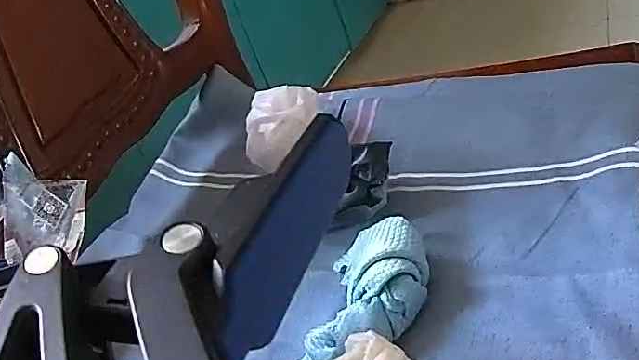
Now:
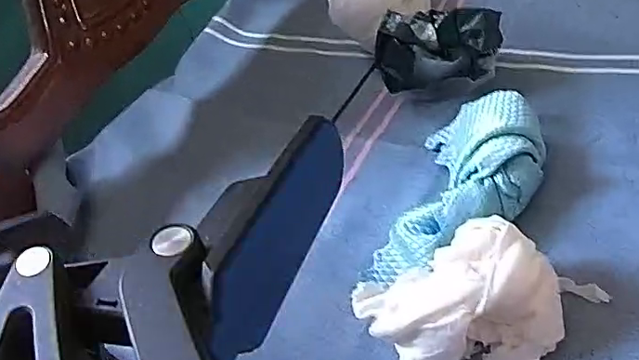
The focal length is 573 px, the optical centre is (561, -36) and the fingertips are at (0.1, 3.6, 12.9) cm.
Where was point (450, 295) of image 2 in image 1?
out of view
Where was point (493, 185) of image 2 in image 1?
[379, 303]
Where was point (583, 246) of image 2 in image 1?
[463, 351]
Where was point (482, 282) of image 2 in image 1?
out of view
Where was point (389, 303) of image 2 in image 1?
out of view
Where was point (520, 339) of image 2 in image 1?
out of view
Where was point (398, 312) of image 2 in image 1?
out of view
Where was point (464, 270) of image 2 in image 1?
out of view
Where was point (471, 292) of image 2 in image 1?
out of view
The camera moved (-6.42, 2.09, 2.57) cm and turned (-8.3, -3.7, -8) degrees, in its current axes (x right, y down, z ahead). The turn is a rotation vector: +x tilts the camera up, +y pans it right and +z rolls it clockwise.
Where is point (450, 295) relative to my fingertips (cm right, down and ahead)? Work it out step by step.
Match in image 1: out of view, so can't triangulate
Depth ≈ 16.8 cm
Right of the camera ≈ -3.7 cm
Down from the camera ≈ 11.2 cm
From the fingertips = (right, down, depth) - fingertips = (-3.7, 11.2, 16.8) - (0.1, 3.6, 12.9) = (-3.8, 7.6, 3.9) cm
Between the fingers? no
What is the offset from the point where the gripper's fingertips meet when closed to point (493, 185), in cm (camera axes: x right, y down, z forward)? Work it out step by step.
Match in image 1: (379, 303)
Lens distortion: too large to triangulate
Depth ≈ 23.5 cm
Right of the camera ≈ -3.0 cm
Down from the camera ≈ 9.6 cm
From the fingertips = (right, down, depth) - fingertips = (-3.0, 9.6, 23.5) - (0.1, 3.6, 12.9) = (-3.1, 6.0, 10.6) cm
Between the fingers? no
